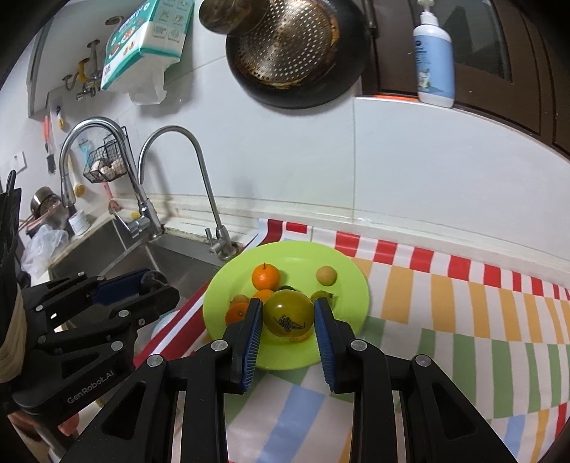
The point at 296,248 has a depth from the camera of 35.7 cm.
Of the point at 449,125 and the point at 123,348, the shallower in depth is the point at 123,348.
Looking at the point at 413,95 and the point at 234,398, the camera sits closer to the point at 234,398.
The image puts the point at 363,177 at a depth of 31.7 cm.
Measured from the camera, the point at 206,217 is 50.8 cm away.
